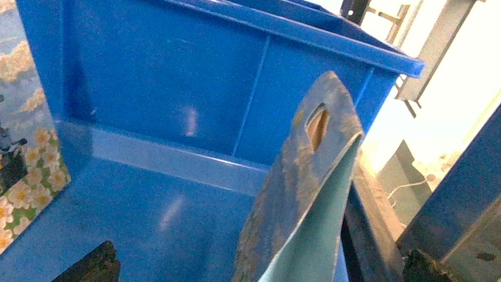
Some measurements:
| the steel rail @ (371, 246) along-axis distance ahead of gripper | 16 cm |
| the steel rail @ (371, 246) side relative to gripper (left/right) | Right |
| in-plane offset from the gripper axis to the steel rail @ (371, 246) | 12 cm to the right, 14 cm down |
